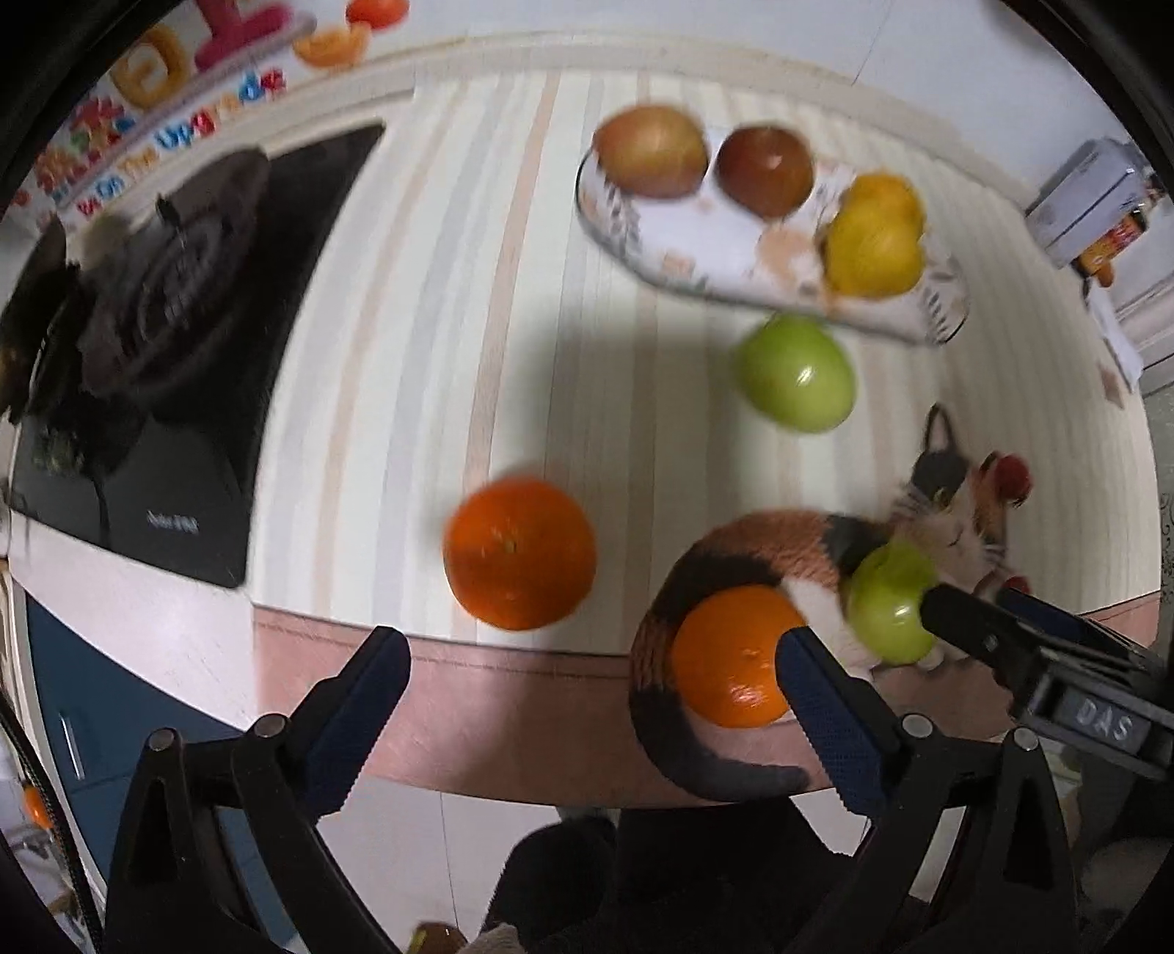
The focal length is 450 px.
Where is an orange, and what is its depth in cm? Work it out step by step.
Position in the image: (519, 544)
Opposite edges: (513, 477), (525, 628)
Apparent size = sqrt((525 - 513)^2 + (628 - 477)^2) = 151 px
Real size ≈ 6.1 cm
Depth = focal length * real size / apparent size = 450 * 6.1 / 151 = 18.2 cm
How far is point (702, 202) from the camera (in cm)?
24.1
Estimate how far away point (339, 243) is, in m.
0.248
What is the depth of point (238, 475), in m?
0.219
